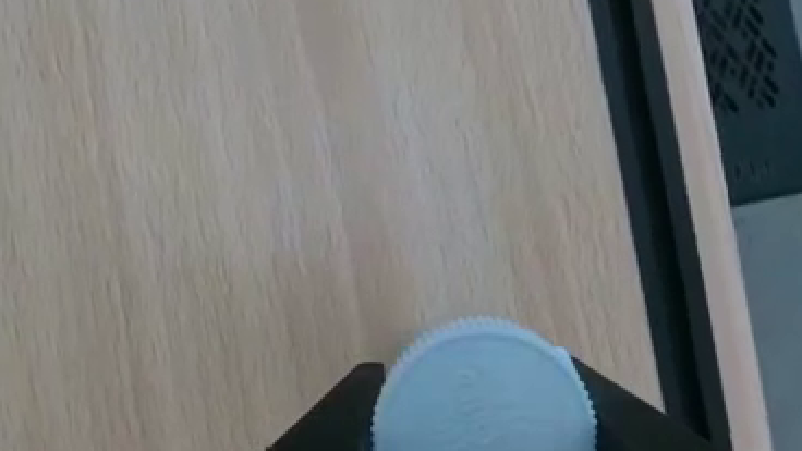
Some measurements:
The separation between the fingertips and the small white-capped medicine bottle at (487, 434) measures 27 mm.
